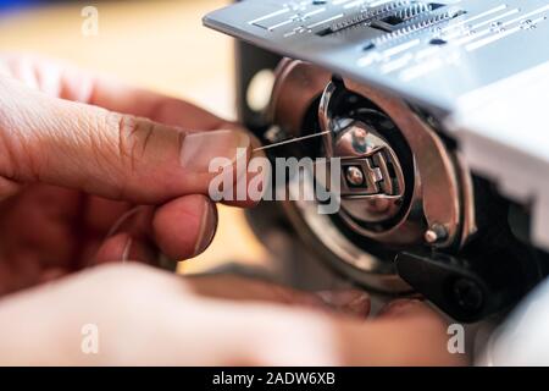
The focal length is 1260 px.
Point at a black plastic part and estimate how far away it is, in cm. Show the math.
Pixel: (453, 285)
Edges: (395, 260), (504, 307)
Span in the image = sqrt((504 - 395)**2 + (307 - 260)**2) = 119 px
Real span ~ 3.0 cm
Depth = focal length * real span / span in the image = 1260 * 3.0 / 119 = 31.8 cm
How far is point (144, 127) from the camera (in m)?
0.336
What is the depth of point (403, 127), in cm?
31.6
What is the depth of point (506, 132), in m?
0.277
